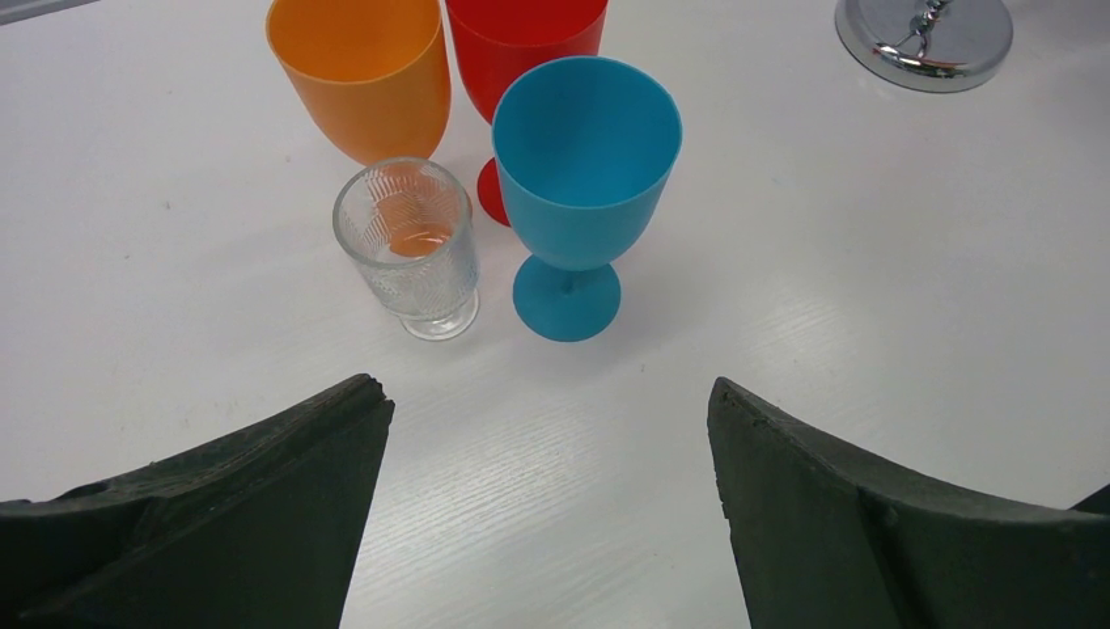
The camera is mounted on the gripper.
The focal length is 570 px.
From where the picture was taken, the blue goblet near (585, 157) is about 30.5 cm away.
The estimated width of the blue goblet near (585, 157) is 7.5 cm.
